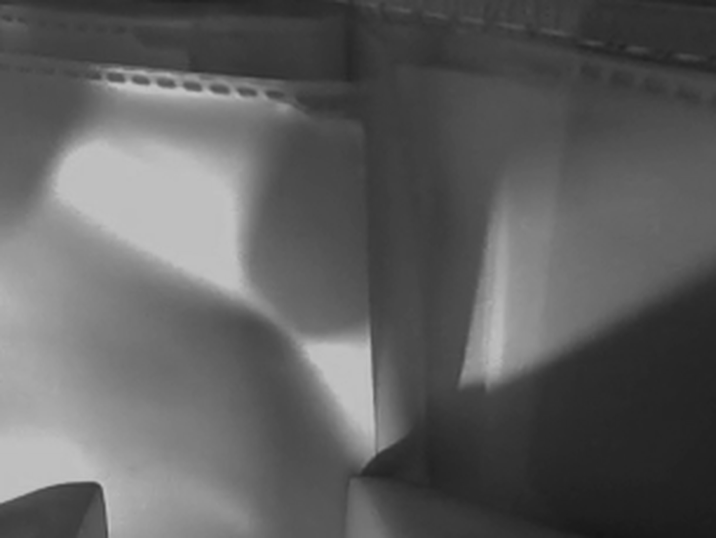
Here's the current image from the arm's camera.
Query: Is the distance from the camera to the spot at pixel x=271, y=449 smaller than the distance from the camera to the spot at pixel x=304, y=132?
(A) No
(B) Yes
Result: (A)
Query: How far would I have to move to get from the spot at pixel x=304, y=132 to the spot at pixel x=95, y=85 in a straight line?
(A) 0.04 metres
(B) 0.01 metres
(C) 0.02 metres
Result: (C)
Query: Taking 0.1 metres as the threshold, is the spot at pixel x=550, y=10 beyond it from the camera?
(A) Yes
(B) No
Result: (B)
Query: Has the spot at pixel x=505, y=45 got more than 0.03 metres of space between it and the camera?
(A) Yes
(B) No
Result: (A)
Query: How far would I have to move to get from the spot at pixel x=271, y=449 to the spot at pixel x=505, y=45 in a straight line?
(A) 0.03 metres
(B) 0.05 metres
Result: (B)
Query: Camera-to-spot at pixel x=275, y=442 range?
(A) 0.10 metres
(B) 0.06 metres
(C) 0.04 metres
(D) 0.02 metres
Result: (A)
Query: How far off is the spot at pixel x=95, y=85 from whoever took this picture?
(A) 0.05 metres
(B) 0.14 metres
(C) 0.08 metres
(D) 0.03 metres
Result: (C)
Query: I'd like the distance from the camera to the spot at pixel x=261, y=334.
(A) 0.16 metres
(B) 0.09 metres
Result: (B)
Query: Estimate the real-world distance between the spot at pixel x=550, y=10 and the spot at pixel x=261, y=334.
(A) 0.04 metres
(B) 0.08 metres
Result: (A)
